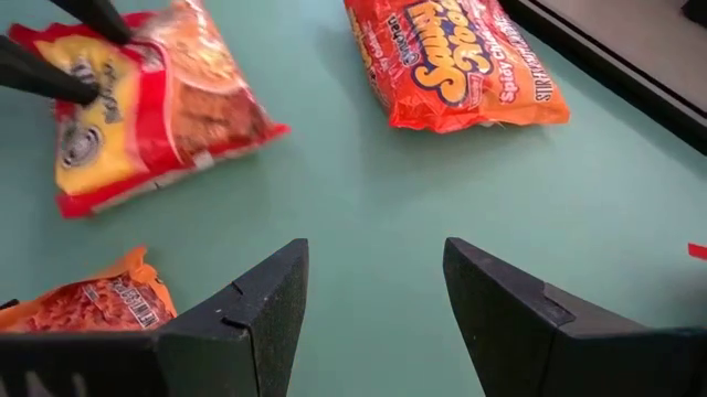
Looking down the gripper's axis, how far ahead of the tips is the red-and-yellow packet @ (457, 73) in centimetres?
Answer: Around 13 cm forward.
Before grasping the red-and-yellow packet @ (457, 73), what lateral and vertical alignment move is needed in centimetres?
Answer: It needs 5 cm to the right and 5 cm up.
